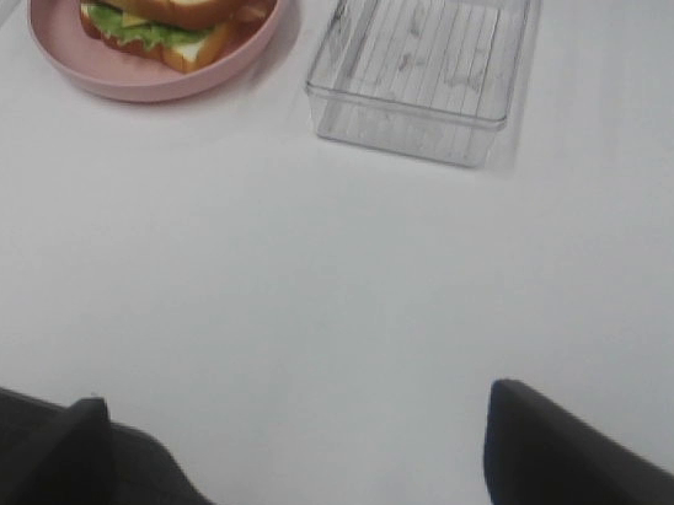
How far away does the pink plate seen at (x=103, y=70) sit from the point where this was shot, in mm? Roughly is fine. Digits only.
482
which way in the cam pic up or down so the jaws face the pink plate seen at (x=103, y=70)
up
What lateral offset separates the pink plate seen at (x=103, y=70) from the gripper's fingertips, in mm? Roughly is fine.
left 135
